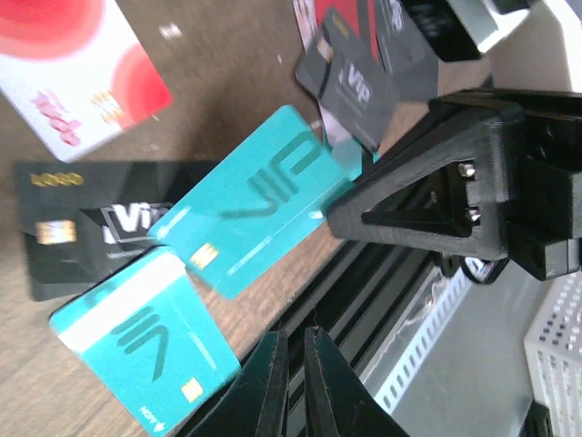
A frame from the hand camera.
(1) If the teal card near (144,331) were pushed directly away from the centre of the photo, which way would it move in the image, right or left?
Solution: left
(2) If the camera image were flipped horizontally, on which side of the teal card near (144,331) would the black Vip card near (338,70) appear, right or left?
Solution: left
